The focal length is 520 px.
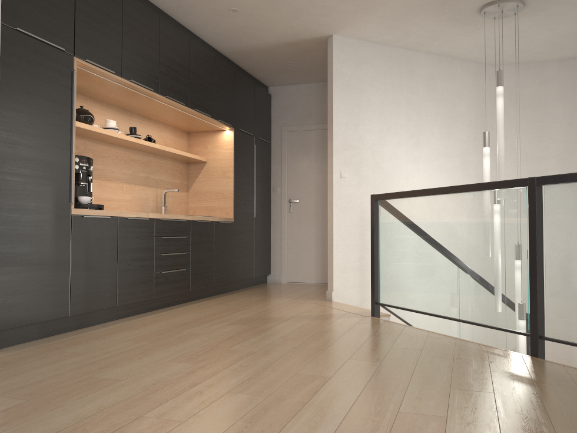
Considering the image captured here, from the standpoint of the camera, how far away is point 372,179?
547 cm

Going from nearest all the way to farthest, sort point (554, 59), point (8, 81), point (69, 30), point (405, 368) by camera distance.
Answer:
point (405, 368) → point (8, 81) → point (69, 30) → point (554, 59)

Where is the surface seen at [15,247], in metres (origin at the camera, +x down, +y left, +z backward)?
(0.18, 1.63, -3.11)

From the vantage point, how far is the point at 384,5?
461cm

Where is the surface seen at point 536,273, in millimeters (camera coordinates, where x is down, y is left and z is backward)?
(317, -1374, -2908)

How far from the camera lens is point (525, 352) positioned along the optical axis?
4438 mm

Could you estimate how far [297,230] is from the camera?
7.04m

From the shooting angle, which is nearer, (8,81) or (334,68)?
(8,81)

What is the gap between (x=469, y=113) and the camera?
6.10 m

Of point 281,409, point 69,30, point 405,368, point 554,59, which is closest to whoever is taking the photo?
point 281,409

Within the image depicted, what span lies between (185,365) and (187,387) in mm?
386

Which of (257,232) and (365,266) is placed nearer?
(365,266)

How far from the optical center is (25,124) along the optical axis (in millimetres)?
3180

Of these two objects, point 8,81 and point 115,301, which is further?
point 115,301

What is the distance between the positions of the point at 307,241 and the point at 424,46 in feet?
9.29

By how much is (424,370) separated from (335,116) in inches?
126

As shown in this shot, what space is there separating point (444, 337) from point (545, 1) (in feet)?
10.2

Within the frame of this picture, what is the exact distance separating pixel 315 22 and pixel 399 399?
3862 millimetres

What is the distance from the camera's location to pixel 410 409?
204 cm

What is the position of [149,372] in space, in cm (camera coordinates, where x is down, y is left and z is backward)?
(76, 68, -257)

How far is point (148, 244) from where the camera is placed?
4.41 m

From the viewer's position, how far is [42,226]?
3.30 metres

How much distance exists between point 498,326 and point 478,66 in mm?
4008
